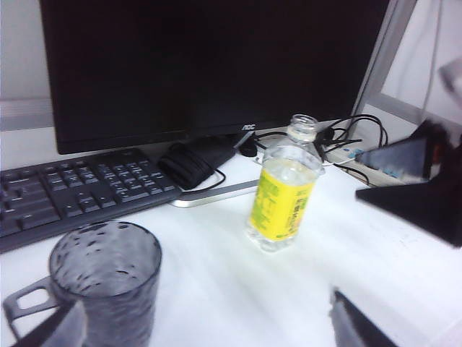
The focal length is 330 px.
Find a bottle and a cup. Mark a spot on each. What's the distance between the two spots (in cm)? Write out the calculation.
Bottle: pixel (292, 163), depth ≈ 35.0 cm
Cup: pixel (105, 264), depth ≈ 27.8 cm
Gap across the image ≈ 19.2 cm
Depth gap = 35.0 − 27.8 = 7.2 cm
Total distance = √(gap across the image² + depth gap²) = √(19.2² + 7.2²) = 20.5 cm
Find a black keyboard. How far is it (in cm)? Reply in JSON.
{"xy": [50, 199], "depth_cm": 38.4}
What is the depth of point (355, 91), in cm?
61.6
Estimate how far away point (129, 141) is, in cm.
41.2
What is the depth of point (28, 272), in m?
0.321
